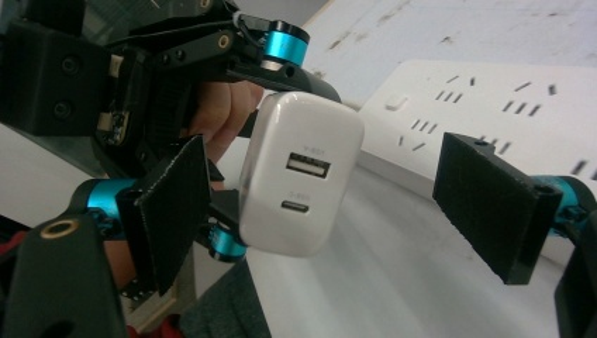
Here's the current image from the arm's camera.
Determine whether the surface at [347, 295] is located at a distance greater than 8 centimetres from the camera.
yes
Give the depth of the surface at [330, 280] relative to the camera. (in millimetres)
195
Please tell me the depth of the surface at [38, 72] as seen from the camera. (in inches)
5.0
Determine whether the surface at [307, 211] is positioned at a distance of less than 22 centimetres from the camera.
yes
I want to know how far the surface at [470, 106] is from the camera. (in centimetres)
17.5
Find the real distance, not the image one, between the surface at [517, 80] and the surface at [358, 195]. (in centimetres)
11.8
